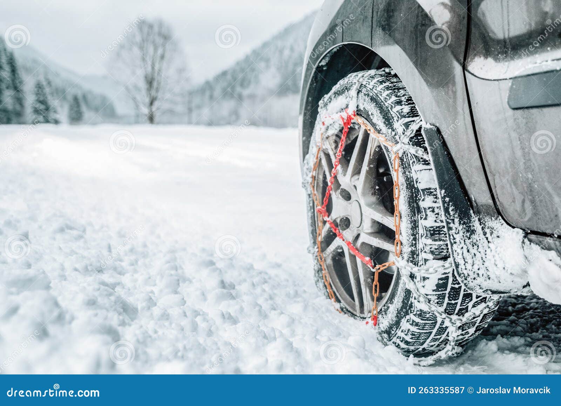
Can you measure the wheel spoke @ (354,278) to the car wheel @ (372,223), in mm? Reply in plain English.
The segment joining the wheel spoke @ (354,278) and the car wheel @ (372,223) has a length of 184 mm.
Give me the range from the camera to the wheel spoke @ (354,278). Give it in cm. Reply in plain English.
In camera coordinates, the wheel spoke @ (354,278) has a depth of 143.6 cm.
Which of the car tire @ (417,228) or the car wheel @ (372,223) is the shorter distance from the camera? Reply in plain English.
The nearer to the camera, of the car tire @ (417,228) and the car wheel @ (372,223), is the car tire.
